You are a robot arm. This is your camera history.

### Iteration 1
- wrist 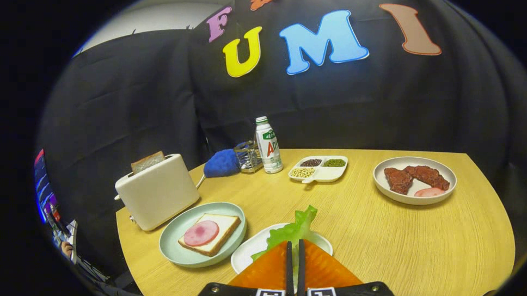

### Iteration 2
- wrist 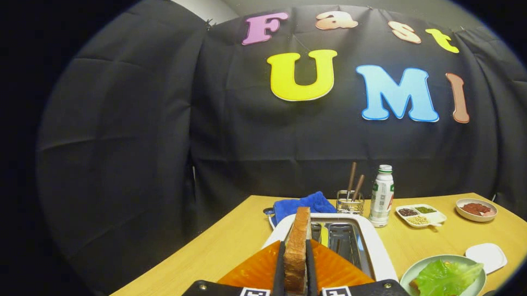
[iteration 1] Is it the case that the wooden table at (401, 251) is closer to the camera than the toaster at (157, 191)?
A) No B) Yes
B

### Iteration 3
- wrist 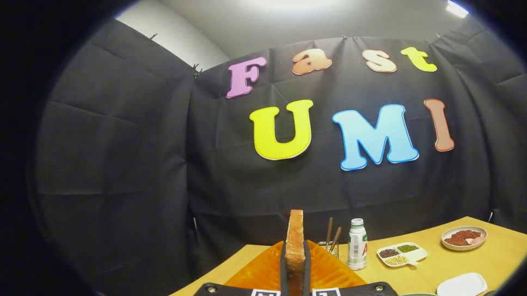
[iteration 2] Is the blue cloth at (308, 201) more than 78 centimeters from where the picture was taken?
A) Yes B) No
B
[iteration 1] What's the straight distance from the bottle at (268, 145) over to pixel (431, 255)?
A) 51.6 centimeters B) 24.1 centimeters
A
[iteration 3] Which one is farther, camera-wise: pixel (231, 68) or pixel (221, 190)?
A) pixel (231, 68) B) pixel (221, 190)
A
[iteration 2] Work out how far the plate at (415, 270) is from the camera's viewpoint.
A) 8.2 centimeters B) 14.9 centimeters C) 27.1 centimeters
B
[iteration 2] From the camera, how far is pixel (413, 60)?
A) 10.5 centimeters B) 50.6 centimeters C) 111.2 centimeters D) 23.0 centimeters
B
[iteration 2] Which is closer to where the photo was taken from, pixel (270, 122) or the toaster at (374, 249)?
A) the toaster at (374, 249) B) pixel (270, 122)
A
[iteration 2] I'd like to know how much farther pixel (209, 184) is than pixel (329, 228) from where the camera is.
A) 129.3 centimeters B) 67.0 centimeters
B
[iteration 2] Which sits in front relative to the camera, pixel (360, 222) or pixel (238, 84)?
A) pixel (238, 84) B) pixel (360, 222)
B
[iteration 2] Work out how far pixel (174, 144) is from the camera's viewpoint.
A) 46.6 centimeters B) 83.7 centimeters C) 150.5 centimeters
B
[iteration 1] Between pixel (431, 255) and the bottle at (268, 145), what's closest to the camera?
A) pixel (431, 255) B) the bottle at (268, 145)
A
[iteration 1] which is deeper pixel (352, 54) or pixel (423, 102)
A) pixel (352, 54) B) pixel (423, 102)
A
